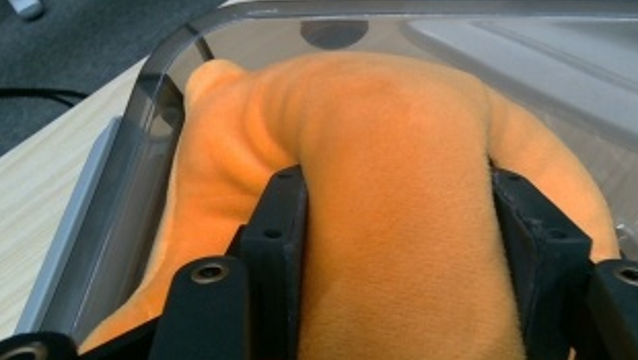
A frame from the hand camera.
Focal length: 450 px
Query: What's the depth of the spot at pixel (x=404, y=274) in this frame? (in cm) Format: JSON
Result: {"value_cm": 8}
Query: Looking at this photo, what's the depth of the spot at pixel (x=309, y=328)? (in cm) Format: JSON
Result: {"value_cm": 8}
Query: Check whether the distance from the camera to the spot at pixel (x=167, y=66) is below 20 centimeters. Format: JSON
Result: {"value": true}
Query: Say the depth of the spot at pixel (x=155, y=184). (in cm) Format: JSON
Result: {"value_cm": 14}
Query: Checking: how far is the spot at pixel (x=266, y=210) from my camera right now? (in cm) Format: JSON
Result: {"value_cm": 9}
